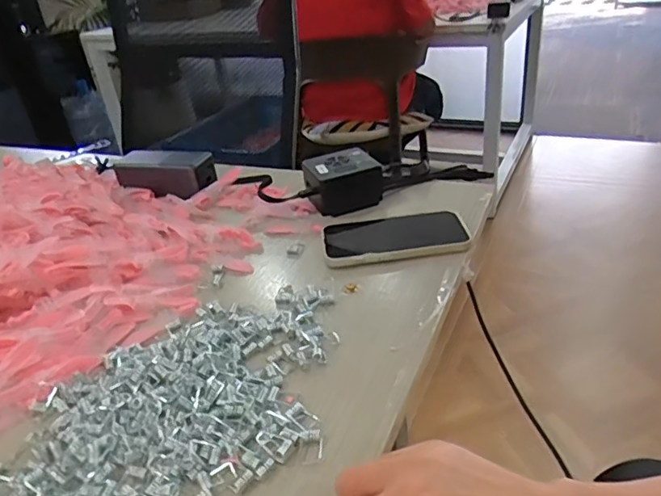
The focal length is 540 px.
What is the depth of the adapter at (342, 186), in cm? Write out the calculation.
Opposite edges: (305, 186), (382, 167)
True size across the view ≈ 9.4 cm
Size in the image = √((382 − 305)² + (186 − 167)²) = 79 px
Distance from the camera = focal length × true size ÷ size in the image = 540 × 9.4 ÷ 79 = 64.3 cm
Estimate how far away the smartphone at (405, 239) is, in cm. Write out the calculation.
Opposite edges: (324, 248), (467, 229)
True size across the view ≈ 14.8 cm
Size in the image = √((467 − 324)² + (248 − 229)²) = 144 px
Distance from the camera = focal length × true size ÷ size in the image = 540 × 14.8 ÷ 144 = 55.5 cm
